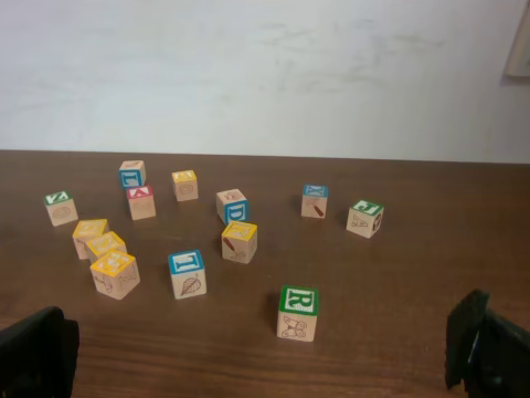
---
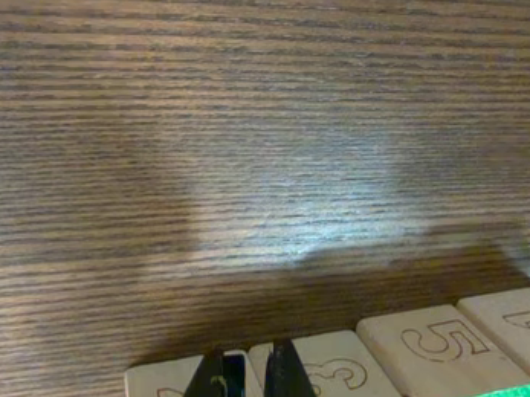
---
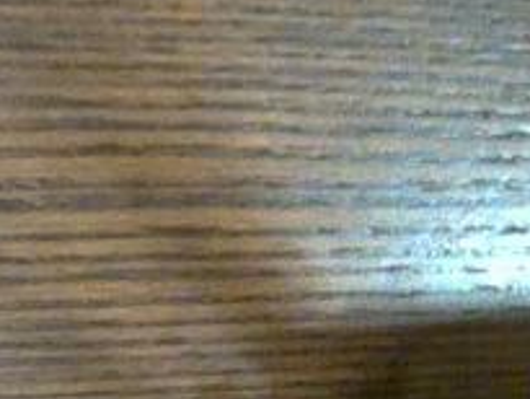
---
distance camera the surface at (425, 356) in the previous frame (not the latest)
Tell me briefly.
Approximately 4.7 inches.
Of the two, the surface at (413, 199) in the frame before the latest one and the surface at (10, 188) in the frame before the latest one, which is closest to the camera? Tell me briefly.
Closer: the surface at (10, 188) in the frame before the latest one
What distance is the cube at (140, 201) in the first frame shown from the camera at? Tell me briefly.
17.5 inches from the camera.
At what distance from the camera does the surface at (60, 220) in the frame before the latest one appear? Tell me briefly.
Roughly 3.9 inches from the viewpoint.
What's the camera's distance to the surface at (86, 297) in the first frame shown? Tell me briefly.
Somewhere near 13.1 inches.
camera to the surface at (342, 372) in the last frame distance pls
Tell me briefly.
3.4 inches or so.
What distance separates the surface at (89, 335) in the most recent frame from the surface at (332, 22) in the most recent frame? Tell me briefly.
1.4 inches or so.
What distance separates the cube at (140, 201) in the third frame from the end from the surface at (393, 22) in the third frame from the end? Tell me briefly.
I'd say 17.8 inches.
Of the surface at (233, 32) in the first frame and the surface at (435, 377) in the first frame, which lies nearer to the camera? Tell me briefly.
The surface at (435, 377) in the first frame, by the look of it.
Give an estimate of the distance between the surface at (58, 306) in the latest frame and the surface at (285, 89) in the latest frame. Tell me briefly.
Somewhere around 1.1 inches.
